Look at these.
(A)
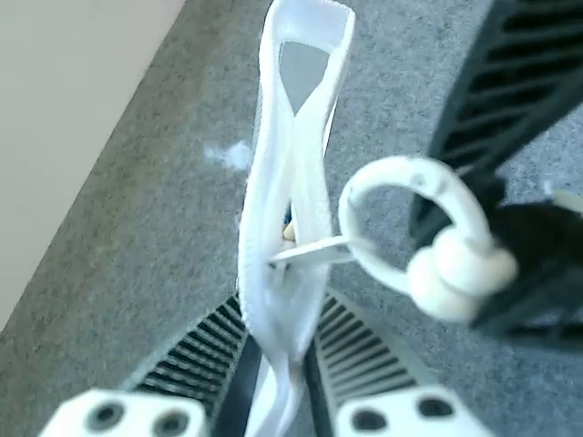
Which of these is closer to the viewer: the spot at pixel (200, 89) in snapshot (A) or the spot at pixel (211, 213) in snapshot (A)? spot at pixel (211, 213) in snapshot (A)
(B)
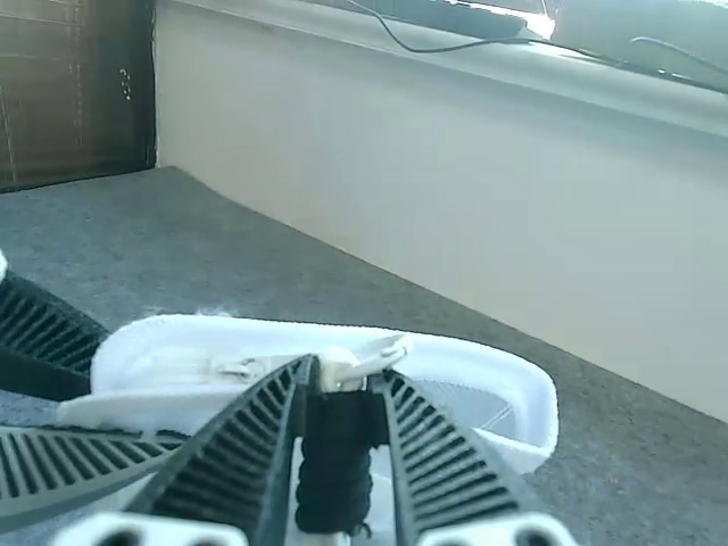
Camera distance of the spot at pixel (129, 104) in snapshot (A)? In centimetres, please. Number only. 51.8
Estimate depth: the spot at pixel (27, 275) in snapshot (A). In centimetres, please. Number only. 46.0
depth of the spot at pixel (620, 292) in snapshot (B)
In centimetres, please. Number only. 48.0
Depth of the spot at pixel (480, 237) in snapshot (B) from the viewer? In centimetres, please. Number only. 53.0
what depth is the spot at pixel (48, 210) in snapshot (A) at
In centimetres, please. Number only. 45.8
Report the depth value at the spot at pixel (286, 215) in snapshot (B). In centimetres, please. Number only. 65.3
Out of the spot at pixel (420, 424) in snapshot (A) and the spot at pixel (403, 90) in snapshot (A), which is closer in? spot at pixel (420, 424) in snapshot (A)
